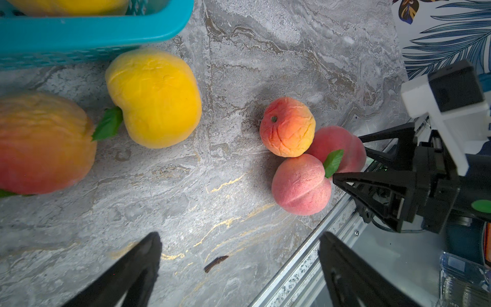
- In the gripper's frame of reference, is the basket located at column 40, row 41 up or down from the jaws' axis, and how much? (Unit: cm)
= up by 9
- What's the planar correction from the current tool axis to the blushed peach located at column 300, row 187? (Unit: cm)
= right by 7; down by 4
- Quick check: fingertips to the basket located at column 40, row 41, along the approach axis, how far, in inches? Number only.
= 1
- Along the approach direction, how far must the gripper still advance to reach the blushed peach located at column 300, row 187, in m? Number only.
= 0.10
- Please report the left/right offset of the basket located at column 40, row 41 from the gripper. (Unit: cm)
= left by 9
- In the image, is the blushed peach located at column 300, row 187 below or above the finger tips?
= above
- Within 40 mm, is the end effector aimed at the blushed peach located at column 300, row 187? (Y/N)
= N
